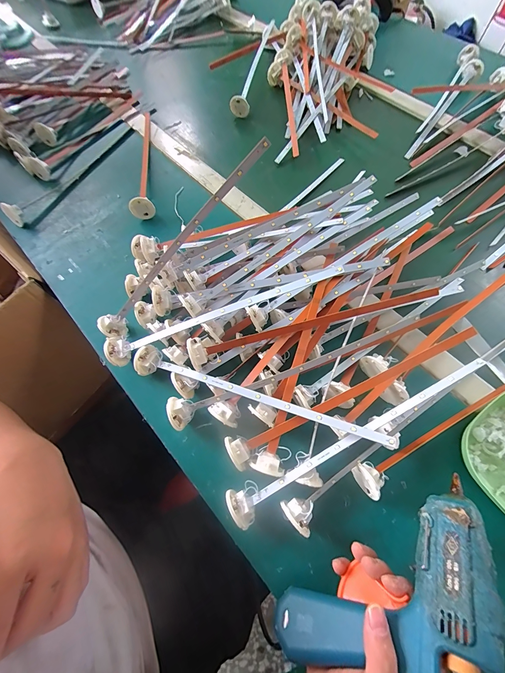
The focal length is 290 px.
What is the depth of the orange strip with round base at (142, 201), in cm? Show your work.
Edges: (145, 113), (151, 219)
Real size ≈ 19.3 cm
Apparent size = sqrt((151 - 145)^2 + (219 - 113)^2) = 106 px
Depth = focal length * real size / apparent size = 290 * 19.3 / 106 = 52.8 cm
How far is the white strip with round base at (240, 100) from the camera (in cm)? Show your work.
Edges: (271, 21), (240, 119)
Real size ≈ 22.2 cm
Apparent size = sqrt((271 - 240)^2 + (119 - 21)^2) = 103 px
Depth = focal length * real size / apparent size = 290 * 22.2 / 103 = 62.5 cm
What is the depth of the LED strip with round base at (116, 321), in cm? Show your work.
Edges: (269, 145), (100, 331)
Real size ≈ 28.5 cm
Apparent size = sqrt((269 - 100)^2 + (331 - 145)^2) = 251 px
Depth = focal length * real size / apparent size = 290 * 28.5 / 251 = 32.9 cm
